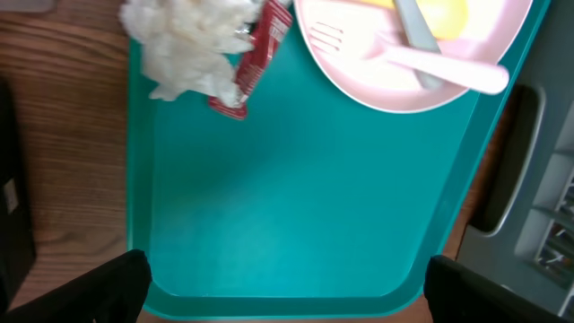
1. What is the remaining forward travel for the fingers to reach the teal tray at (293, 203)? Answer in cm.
Approx. 15.3 cm.
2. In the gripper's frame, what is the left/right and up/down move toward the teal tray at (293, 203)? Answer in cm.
0.6 cm right, then 7.9 cm down.
